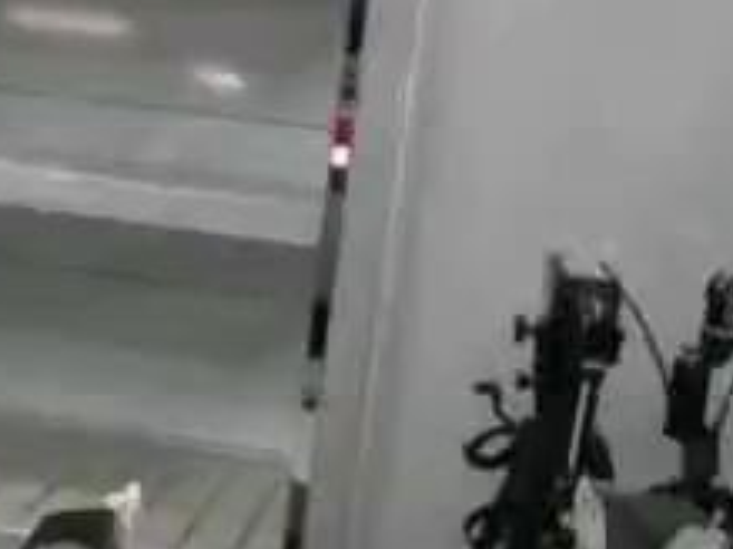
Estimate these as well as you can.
the surface at (450, 192) to the surface at (148, 316) straight line (m) = 0.45
range to the surface at (413, 279) (m) = 1.58
lens-to-surface at (148, 316) distance (m) = 1.48
the surface at (266, 389) z distance from camera (m) = 1.47
measured distance the surface at (413, 279) to the surface at (466, 493) (m) = 0.31
camera range to the surface at (215, 98) (m) = 1.47
